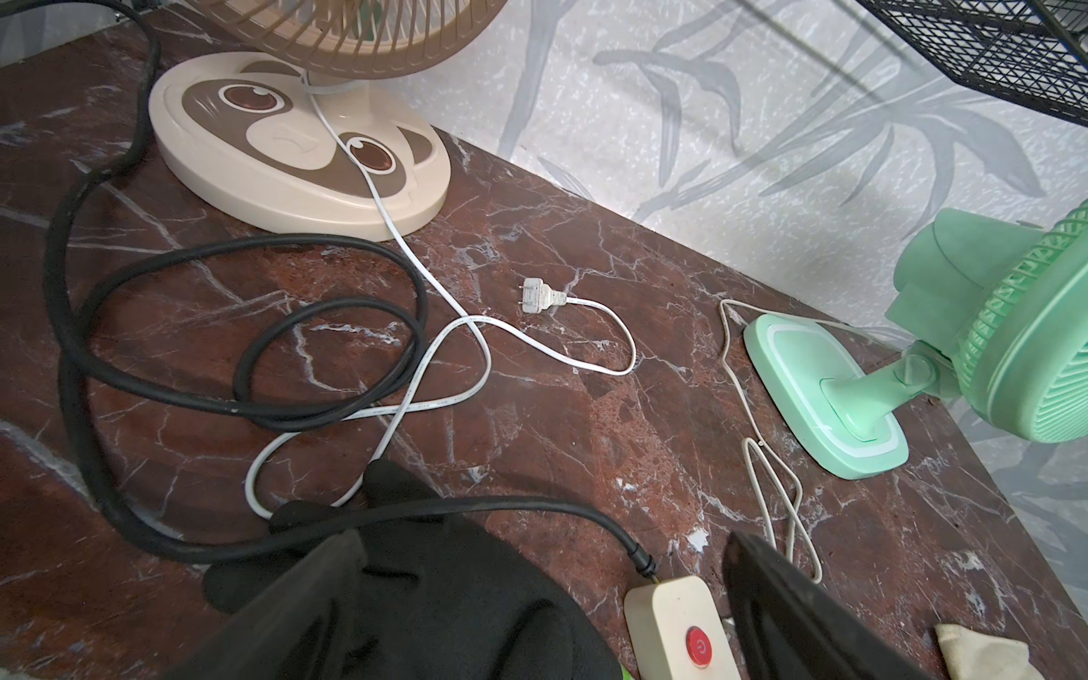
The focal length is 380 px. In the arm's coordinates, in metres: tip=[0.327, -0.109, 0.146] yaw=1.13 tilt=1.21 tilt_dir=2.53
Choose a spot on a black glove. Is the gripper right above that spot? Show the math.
Black glove: pixel (462, 612)
Spot straight below the gripper: (436, 615)
Offset right in the image ≈ 0.013 m
Offset up in the image ≈ 0.002 m
Image right, in the arm's axes = (cos(yaw), sin(yaw)) = (cos(1.13), sin(1.13)) = (0.427, 0.904)
Image up, in the arm's axes = (-sin(yaw), cos(yaw)) = (-0.904, 0.427)
Move = offset right × image right + offset up × image up = 0.013 × (0.427, 0.904) + 0.002 × (-0.904, 0.427) = (0.004, 0.013) m
New position = tip + move = (0.327, -0.109) + (0.004, 0.013) = (0.331, -0.096) m
Length of the move = √(0.004² + 0.013²) = 0.014 m
Lined up (within 0.02 m)? 0.014 < 0.02, so yes
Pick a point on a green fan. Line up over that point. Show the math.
Green fan: pixel (953, 284)
Spot straight below the gripper: (436, 615)
Offset right in the image ≈ 0.386 m
Offset up in the image ≈ 0.227 m
Image right, in the arm's axes = (cos(yaw), sin(yaw)) = (cos(1.13), sin(1.13)) = (0.427, 0.904)
Image up, in the arm's axes = (-sin(yaw), cos(yaw)) = (-0.904, 0.427)
Move = offset right × image right + offset up × image up = 0.386 × (0.427, 0.904) + 0.227 × (-0.904, 0.427) = (-0.040, 0.446) m
New position = tip + move = (0.327, -0.109) + (-0.040, 0.446) = (0.287, 0.337) m
Length of the move = √((-0.040)² + 0.446²) = 0.448 m
Lined up before moving (within 0.02 m)? 0.448 ≥ 0.02, so no
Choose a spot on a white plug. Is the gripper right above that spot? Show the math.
White plug: pixel (542, 296)
Spot straight below the gripper: (436, 615)
Offset right in the image ≈ 0.051 m
Offset up in the image ≈ 0.214 m
Image right, in the arm's axes = (cos(yaw), sin(yaw)) = (cos(1.13), sin(1.13)) = (0.427, 0.904)
Image up, in the arm's axes = (-sin(yaw), cos(yaw)) = (-0.904, 0.427)
Move = offset right × image right + offset up × image up = 0.051 × (0.427, 0.904) + 0.214 × (-0.904, 0.427) = (-0.172, 0.137) m
New position = tip + move = (0.327, -0.109) + (-0.172, 0.137) = (0.155, 0.028) m
Length of the move = √((-0.172)² + 0.137²) = 0.220 m
Lined up (within 0.02 m)? 0.220 ≥ 0.02, so no
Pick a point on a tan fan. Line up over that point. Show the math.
Tan fan: pixel (247, 143)
Spot straight below the gripper: (436, 615)
Offset right in the image ≈ -0.185 m
Offset up in the image ≈ 0.256 m
Image right, in the arm's axes = (cos(yaw), sin(yaw)) = (cos(1.13), sin(1.13)) = (0.427, 0.904)
Image up, in the arm's axes = (-sin(yaw), cos(yaw)) = (-0.904, 0.427)
Move = offset right × image right + offset up × image up = -0.185 × (0.427, 0.904) + 0.256 × (-0.904, 0.427) = (-0.310, -0.058) m
New position = tip + move = (0.327, -0.109) + (-0.310, -0.058) = (0.017, -0.167) m
Length of the move = √((-0.310)² + (-0.058)²) = 0.315 m
Lined up before moving (within 0.02 m)? 0.315 ≥ 0.02, so no
